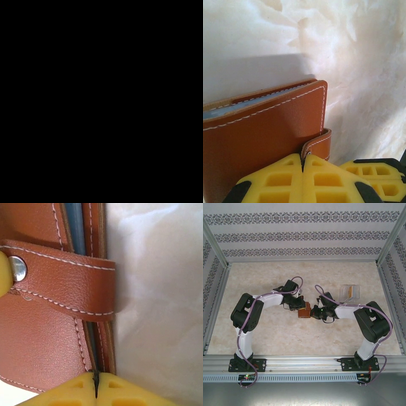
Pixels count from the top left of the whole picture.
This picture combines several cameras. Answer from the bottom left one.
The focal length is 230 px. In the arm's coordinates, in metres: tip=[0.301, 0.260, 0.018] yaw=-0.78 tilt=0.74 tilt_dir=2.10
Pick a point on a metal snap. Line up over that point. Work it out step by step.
Metal snap: pixel (17, 268)
Where the gripper would land: (110, 375)
Error right in the image ≈ -0.025 m
Error up in the image ≈ 0.048 m
Image right, in the arm's axes = (cos(yaw), sin(yaw)) = (cos(-0.78), sin(-0.78)) = (0.711, -0.703)
Image up, in the arm's axes = (-sin(yaw), cos(yaw)) = (0.703, 0.711)
Move = error right × image right + error up × image up = -0.025 × (0.711, -0.703) + 0.048 × (0.703, 0.711) = (0.016, 0.052) m
New position = tip + move = (0.301, 0.260) + (0.016, 0.052) = (0.317, 0.312) m
Distance to move = √(0.016² + 0.052²) = 0.054 m
Already lined up (within 0.02 m)? 0.054 ≥ 0.02, so no
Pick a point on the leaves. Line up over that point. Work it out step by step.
Leaves: pixel (68, 211)
Where the gripper would land: (110, 375)
Error right in the image ≈ -0.011 m
Error up in the image ≈ 0.068 m
Image right, in the arm's axes = (cos(yaw), sin(yaw)) = (cos(-0.78), sin(-0.78)) = (0.711, -0.703)
Image up, in the arm's axes = (-sin(yaw), cos(yaw)) = (0.703, 0.711)
Move = error right × image right + error up × image up = -0.011 × (0.711, -0.703) + 0.068 × (0.703, 0.711) = (0.040, 0.056) m
New position = tip + move = (0.301, 0.260) + (0.040, 0.056) = (0.341, 0.316) m
Distance to move = √(0.040² + 0.056²) = 0.069 m
Already lined up (within 0.02 m)? 0.069 ≥ 0.02, so no
